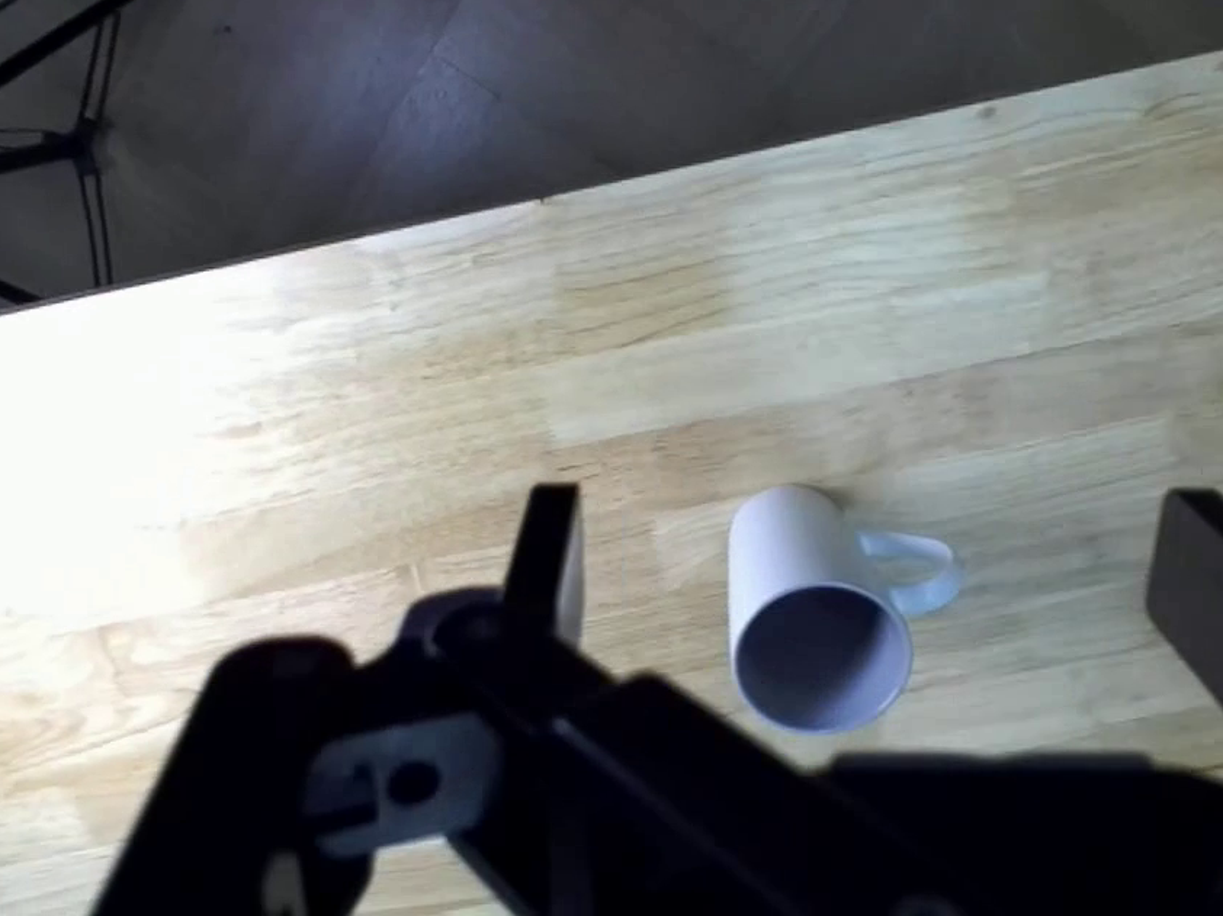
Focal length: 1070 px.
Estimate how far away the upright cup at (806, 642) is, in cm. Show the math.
Physical span ≈ 10.6 cm
Endpoints: (772, 721), (856, 528)
Apparent span = √((856 - 772)² + (721 - 528)²) = 210 px
Depth = focal length × physical span / apparent span = 1070 × 10.6 / 210 = 54.0 cm
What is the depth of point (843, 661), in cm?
55.5
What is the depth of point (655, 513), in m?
0.61
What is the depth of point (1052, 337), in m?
0.58
